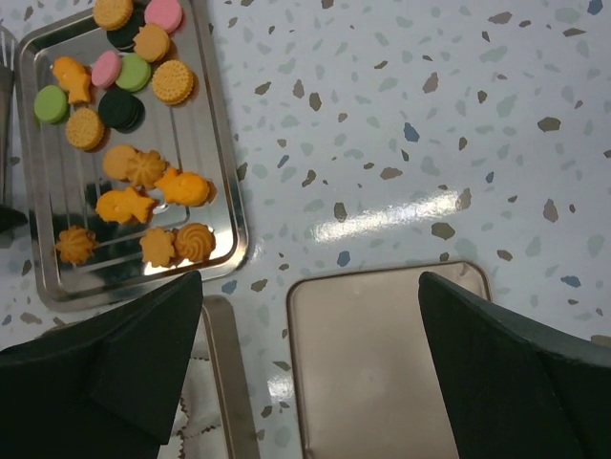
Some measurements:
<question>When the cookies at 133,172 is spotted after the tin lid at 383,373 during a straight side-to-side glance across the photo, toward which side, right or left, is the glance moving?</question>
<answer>left</answer>
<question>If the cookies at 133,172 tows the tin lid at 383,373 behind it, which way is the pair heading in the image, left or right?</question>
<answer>left</answer>
